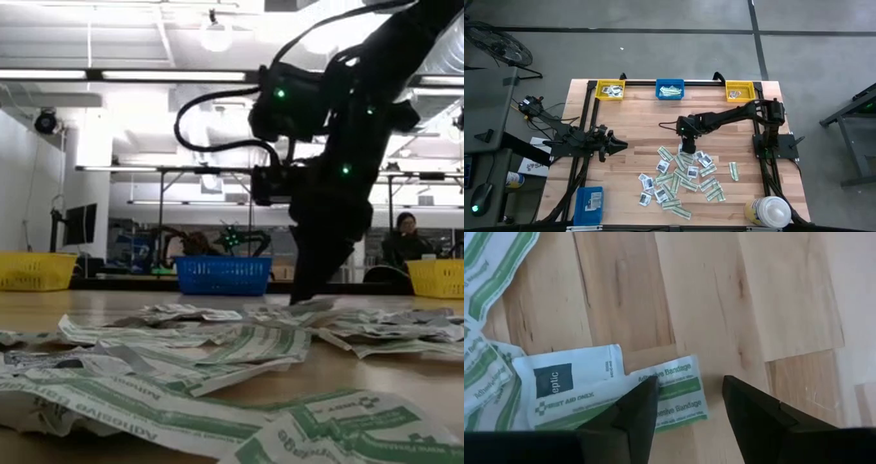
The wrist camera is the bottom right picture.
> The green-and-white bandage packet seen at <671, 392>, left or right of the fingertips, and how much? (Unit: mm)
12 millimetres to the left
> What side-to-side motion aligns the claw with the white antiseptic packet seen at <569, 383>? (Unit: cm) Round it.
6 centimetres to the left
